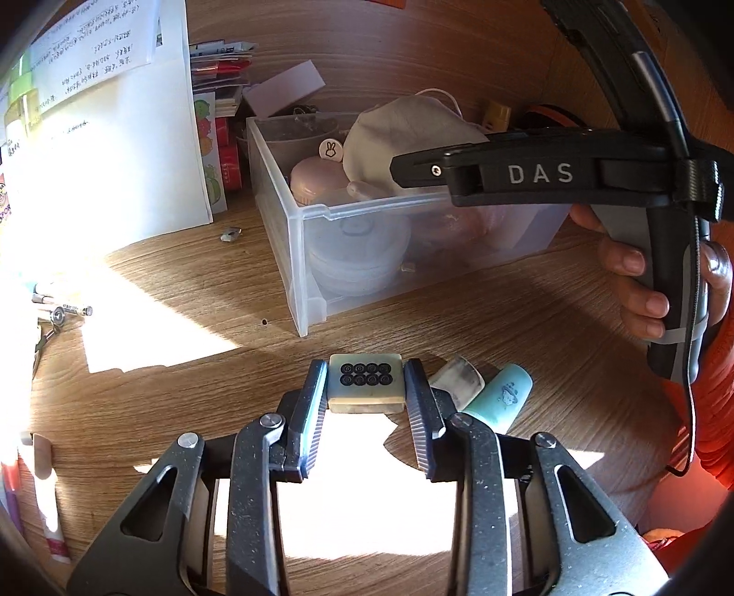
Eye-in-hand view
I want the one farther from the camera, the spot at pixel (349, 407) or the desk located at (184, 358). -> The desk located at (184, 358).
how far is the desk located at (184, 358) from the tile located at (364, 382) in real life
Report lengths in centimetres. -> Approximately 10.2 centimetres.
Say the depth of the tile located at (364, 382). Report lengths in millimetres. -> Approximately 110 millimetres.
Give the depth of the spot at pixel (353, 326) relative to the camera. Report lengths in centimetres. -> Approximately 15.9 centimetres.
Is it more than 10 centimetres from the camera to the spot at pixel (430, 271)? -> Yep.
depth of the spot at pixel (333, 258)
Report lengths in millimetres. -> Approximately 120 millimetres.
